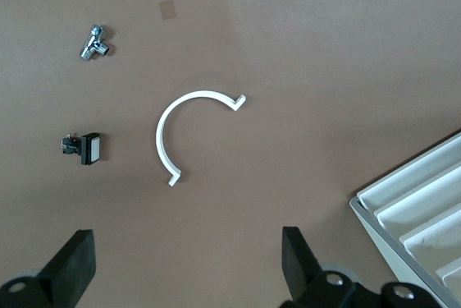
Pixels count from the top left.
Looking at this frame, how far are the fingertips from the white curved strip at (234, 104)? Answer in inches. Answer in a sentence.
The distance separating the white curved strip at (234, 104) from the fingertips is 14.7 inches.
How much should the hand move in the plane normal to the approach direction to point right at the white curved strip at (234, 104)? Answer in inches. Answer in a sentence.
Aligning the claw with the white curved strip at (234, 104) in the gripper's frame takes 1.9 inches right and 1.8 inches up.
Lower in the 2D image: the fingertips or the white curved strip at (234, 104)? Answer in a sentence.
The fingertips are lower in the 2D image.
